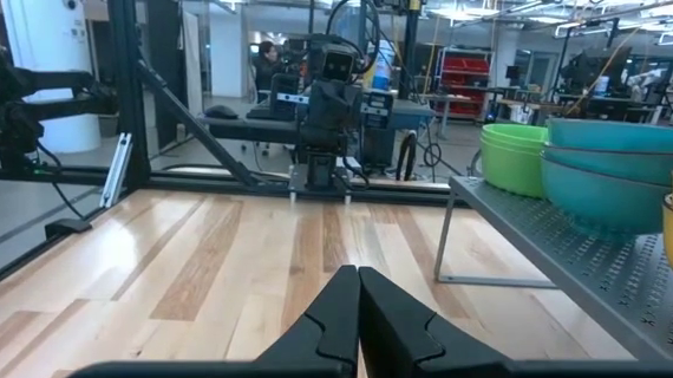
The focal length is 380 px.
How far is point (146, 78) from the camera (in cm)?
67.3
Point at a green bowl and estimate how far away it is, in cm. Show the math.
Location: (511, 167)
Opposite edges: (508, 191), (516, 150)
Span in pixels = √((516 - 508)² + (191 - 150)²) = 42 px
Actual span ≈ 4.2 cm
Depth = focal length × actual span / span in pixels = 380 × 4.2 / 42 = 38.0 cm
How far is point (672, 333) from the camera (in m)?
0.186
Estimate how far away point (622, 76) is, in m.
3.410
